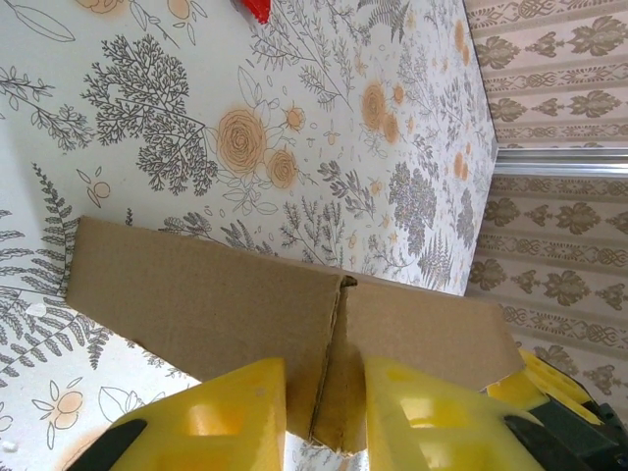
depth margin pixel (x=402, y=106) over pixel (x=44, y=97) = 10.2 inches.
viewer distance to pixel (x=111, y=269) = 6.0 inches.
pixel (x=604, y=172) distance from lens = 28.4 inches.
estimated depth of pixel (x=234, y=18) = 8.8 inches.
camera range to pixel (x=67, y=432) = 7.0 inches.
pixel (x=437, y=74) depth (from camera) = 19.0 inches.
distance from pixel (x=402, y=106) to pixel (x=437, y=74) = 4.4 inches.
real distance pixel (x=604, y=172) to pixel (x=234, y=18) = 30.6 inches.
